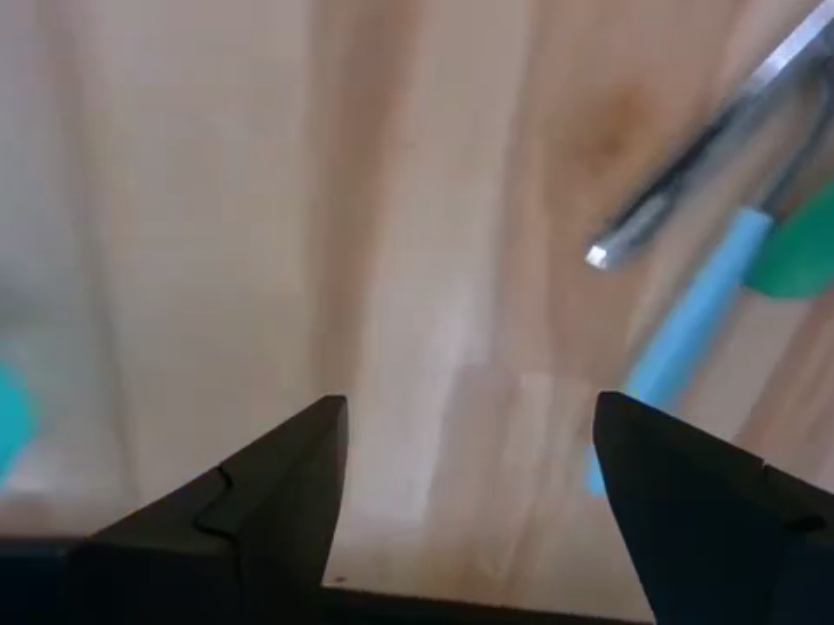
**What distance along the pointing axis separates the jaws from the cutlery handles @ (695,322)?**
Approx. 0.040 m.

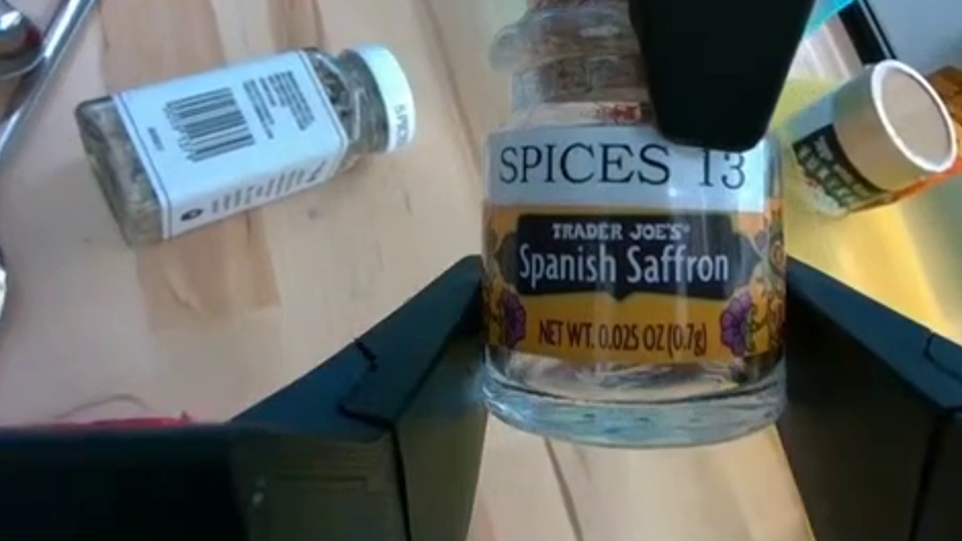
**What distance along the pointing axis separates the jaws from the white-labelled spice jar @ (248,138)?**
Approx. 0.134 m.

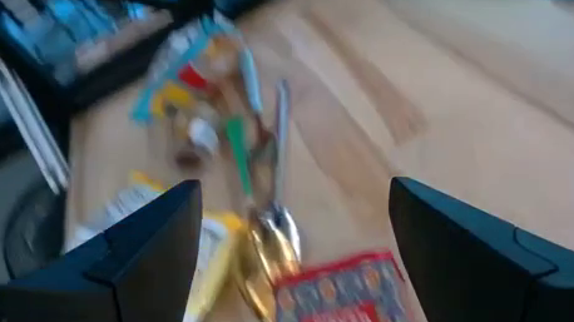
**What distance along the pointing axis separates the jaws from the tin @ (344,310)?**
Approx. 0.054 m.

